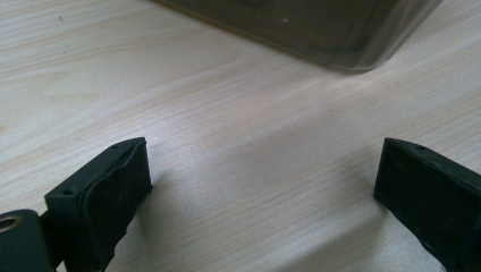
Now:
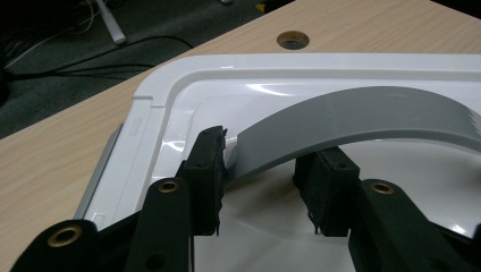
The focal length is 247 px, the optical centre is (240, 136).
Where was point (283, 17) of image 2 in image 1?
out of view
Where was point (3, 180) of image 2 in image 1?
out of view
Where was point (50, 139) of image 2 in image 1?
out of view
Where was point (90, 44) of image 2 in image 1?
out of view
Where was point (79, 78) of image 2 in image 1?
out of view
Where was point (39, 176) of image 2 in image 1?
out of view
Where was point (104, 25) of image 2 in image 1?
out of view
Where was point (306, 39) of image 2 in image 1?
out of view
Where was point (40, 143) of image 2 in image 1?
out of view
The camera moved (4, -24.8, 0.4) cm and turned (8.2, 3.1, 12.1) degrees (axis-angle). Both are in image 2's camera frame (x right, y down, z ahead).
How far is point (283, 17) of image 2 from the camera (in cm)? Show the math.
Match in image 1: out of view, so can't triangulate
Depth ≈ 41.7 cm
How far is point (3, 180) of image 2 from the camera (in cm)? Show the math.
Match in image 1: out of view, so can't triangulate
Depth ≈ 27.0 cm
